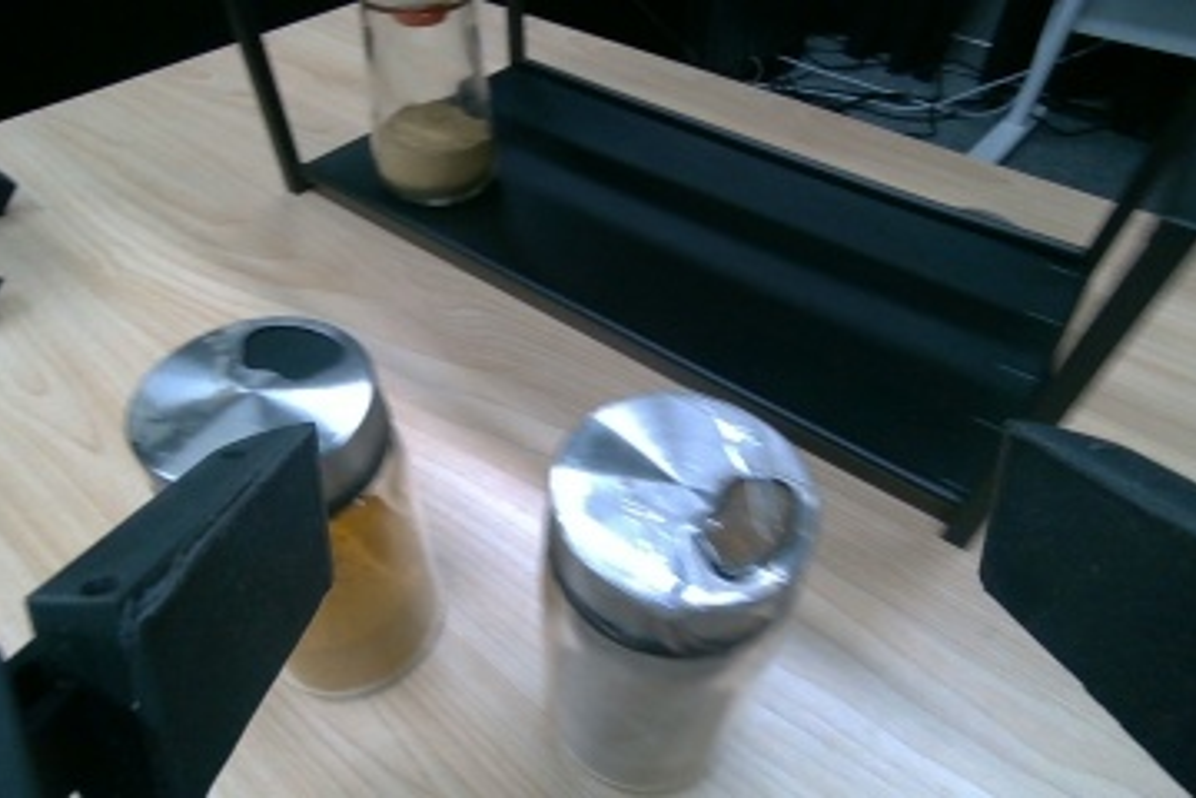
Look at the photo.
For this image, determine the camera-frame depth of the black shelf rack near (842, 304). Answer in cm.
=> The depth is 33 cm.
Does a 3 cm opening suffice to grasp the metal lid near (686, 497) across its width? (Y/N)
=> N.
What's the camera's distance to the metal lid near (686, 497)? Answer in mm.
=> Around 141 mm.
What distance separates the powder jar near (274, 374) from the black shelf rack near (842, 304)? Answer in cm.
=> Somewhere around 26 cm.
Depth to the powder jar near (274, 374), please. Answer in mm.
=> Looks like 153 mm.
